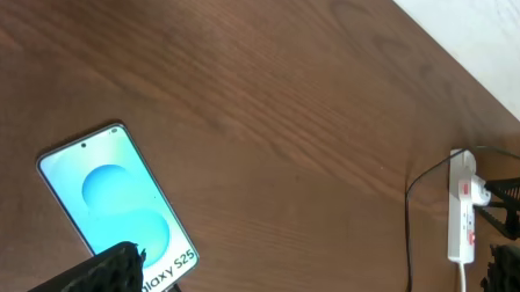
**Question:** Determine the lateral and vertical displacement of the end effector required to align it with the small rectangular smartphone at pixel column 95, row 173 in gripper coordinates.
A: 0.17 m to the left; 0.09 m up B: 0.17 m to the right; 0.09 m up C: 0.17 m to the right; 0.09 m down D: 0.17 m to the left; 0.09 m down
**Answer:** D

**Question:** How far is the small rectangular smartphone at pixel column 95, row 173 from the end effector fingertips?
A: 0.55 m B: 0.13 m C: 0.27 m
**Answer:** C

